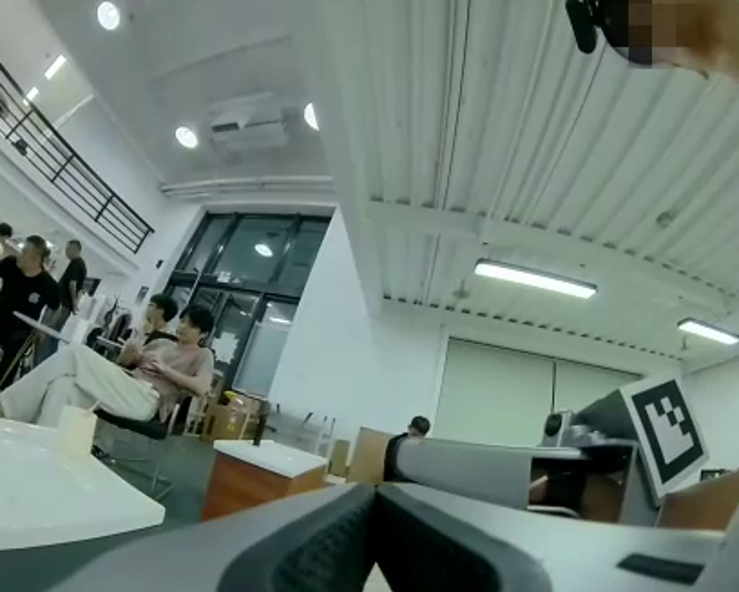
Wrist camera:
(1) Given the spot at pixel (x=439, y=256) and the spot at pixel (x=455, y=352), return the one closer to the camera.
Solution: the spot at pixel (x=439, y=256)
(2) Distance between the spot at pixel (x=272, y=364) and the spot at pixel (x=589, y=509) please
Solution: 4.47 m
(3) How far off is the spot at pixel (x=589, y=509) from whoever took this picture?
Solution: 0.09 m
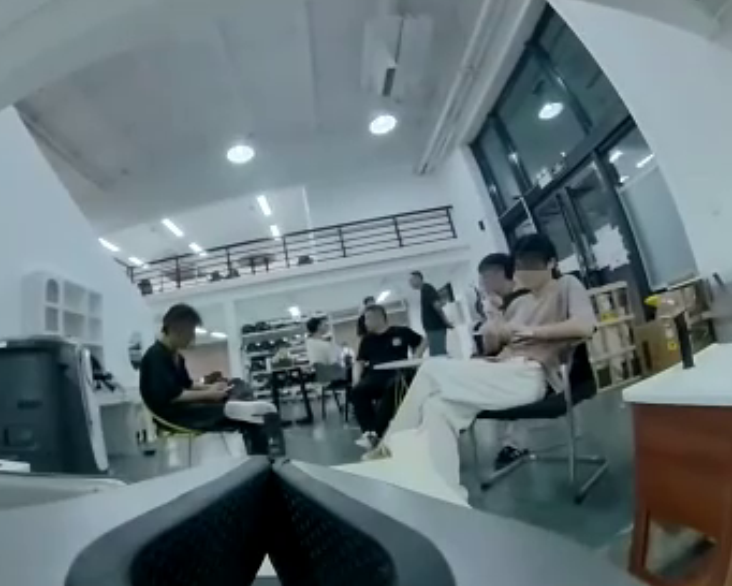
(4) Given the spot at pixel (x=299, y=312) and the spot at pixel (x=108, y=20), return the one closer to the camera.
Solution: the spot at pixel (x=108, y=20)
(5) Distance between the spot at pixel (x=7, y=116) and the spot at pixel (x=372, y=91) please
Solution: 5.69 m
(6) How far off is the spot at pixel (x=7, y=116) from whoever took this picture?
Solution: 1.64 m
